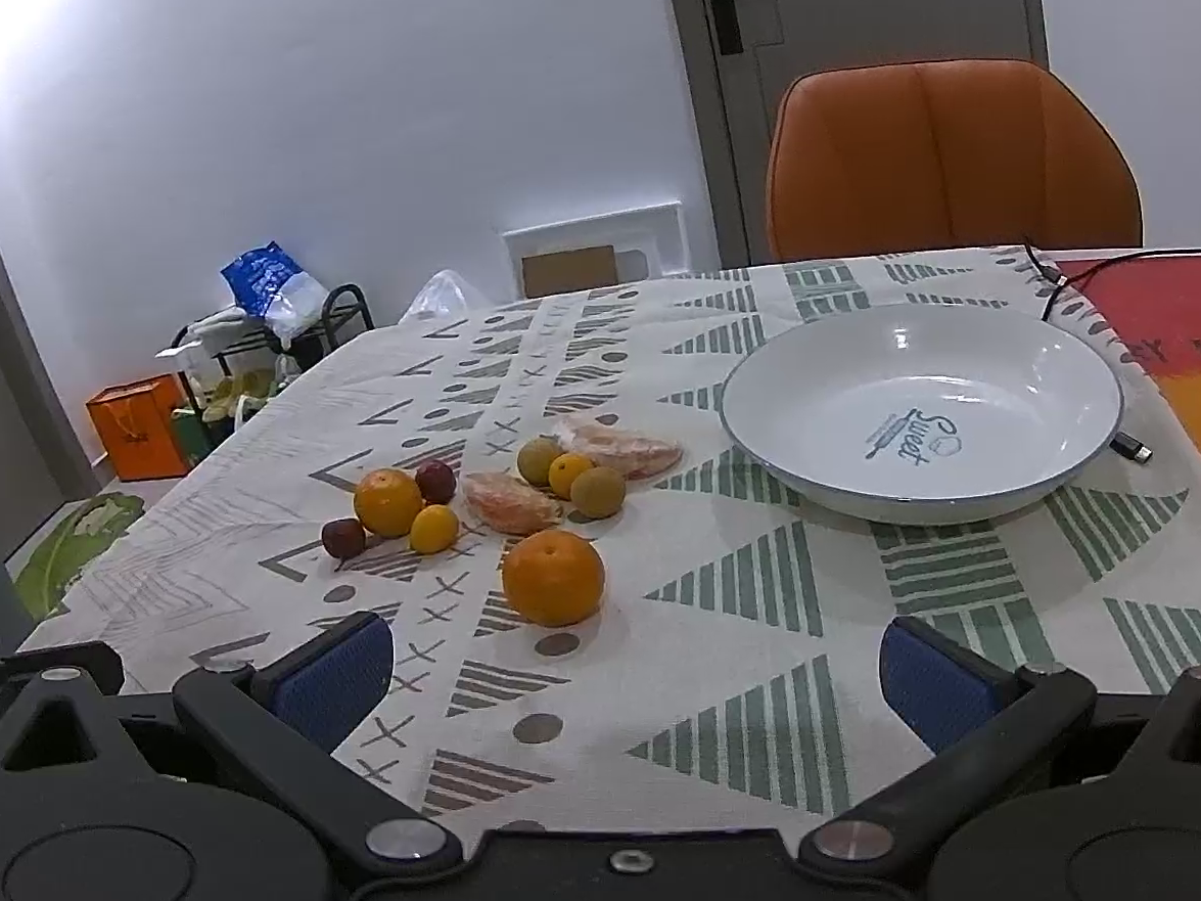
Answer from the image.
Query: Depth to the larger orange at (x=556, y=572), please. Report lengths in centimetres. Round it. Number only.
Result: 31
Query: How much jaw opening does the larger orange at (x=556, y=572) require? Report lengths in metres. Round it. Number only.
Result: 0.04
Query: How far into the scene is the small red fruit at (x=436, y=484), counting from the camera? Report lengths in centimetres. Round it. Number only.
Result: 43
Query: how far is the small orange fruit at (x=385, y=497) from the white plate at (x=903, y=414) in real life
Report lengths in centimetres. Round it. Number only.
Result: 29
